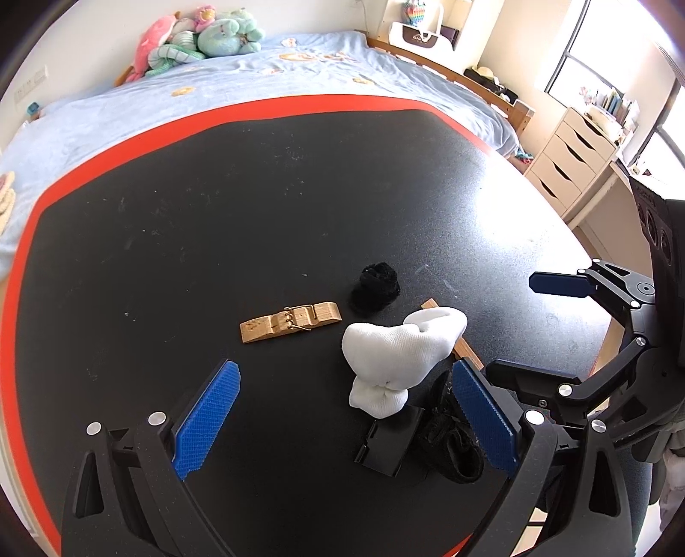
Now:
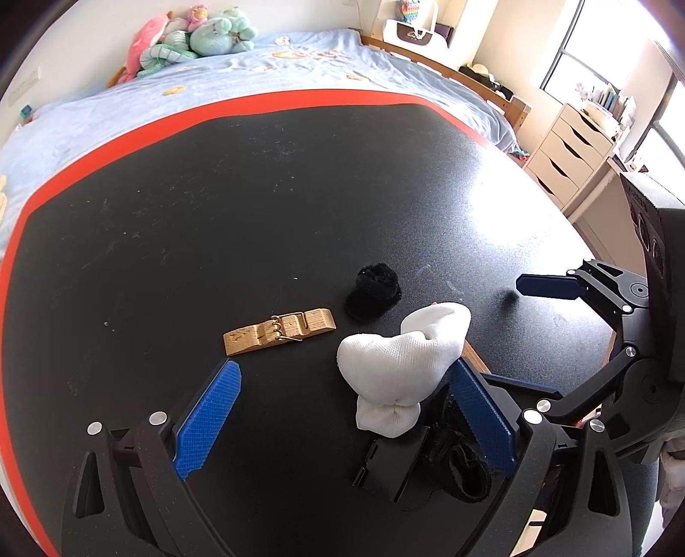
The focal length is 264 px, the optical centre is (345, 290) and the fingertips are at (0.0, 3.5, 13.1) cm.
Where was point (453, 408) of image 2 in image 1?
[450, 396]
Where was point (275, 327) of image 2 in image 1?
[287, 318]
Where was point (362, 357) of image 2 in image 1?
[362, 343]
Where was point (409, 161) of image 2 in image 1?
[411, 167]
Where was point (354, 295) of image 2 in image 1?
[358, 291]
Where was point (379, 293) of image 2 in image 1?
[380, 289]
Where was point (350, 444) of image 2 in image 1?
[352, 423]
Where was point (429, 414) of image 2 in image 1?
[426, 399]
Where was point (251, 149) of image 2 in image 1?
[262, 154]
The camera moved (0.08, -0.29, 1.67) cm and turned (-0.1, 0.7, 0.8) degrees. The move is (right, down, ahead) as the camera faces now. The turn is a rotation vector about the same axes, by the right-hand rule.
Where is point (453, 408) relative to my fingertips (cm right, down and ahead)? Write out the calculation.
Same point in image 1: (450, 396)
Lens distortion: too large to triangulate
Depth ≈ 11.2 cm
Right of the camera ≈ 5.2 cm
Down from the camera ≈ 5.8 cm
From the fingertips = (right, down, depth) − fingertips = (5.2, 5.8, 11.2) − (0.0, 3.5, 13.1) = (5.2, 2.3, -1.9) cm
Between the fingers? no
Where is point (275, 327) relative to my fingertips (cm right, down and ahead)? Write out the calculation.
Same point in image 1: (287, 318)
Lens distortion: small
With the camera's turn undone = (287, 318) rotated by (0.1, -0.7, -0.8) degrees = (284, 318)
Shift in x = 284 − 275 = 9 px, too small to triangulate
Depth ≈ 12.9 cm
Right of the camera = (x − centre x) × depth ÷ focal length = (275 − 345) × 12.9 ÷ 264 = -3.4 cm
Down from the camera = (y − centre y) × depth ÷ focal length = (327 − 290) × 12.9 ÷ 264 = 1.8 cm
From the fingertips = (right, down, depth) − fingertips = (-3.4, 1.8, 12.9) − (0.0, 3.5, 13.1) = (-3.4, -1.7, -0.2) cm
Between the fingers? maybe
